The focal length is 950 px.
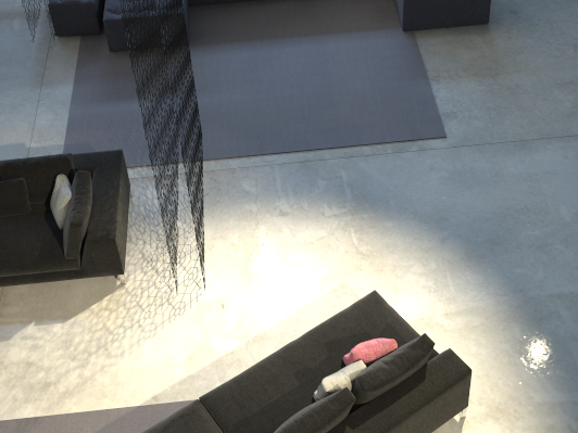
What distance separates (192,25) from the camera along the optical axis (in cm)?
1044

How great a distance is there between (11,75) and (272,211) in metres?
3.50

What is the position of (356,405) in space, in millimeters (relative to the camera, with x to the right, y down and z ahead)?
(450, 1230, 6502)

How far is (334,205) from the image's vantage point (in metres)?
8.43

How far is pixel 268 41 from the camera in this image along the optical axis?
10144mm

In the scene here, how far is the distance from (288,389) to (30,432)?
1.90m

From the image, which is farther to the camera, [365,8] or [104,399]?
[365,8]

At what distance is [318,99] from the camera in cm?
943

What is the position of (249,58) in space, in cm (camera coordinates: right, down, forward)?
(-42, -167, 996)

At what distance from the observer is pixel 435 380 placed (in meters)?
6.49

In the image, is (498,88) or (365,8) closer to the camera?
(498,88)

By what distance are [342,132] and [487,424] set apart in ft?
10.6

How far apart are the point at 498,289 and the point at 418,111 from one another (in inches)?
88.2

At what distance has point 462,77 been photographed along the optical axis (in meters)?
9.57

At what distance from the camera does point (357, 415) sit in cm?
635

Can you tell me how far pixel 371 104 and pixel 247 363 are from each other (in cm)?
315

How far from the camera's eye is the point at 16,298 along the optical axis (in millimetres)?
7907

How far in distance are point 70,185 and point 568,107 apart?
475 cm

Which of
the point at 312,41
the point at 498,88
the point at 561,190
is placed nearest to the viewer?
the point at 561,190

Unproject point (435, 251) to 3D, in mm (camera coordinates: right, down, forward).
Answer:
(1214, 280, 8006)

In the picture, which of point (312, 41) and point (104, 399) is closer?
point (104, 399)

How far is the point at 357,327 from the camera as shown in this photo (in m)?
7.00

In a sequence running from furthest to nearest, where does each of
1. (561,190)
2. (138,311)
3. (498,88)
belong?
(498,88) → (561,190) → (138,311)
